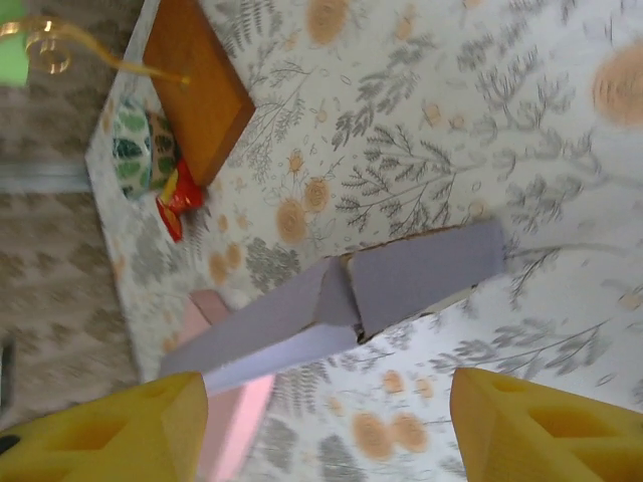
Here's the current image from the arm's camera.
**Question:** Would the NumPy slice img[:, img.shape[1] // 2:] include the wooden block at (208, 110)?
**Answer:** no

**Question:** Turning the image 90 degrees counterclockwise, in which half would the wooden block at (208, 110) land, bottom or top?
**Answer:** bottom

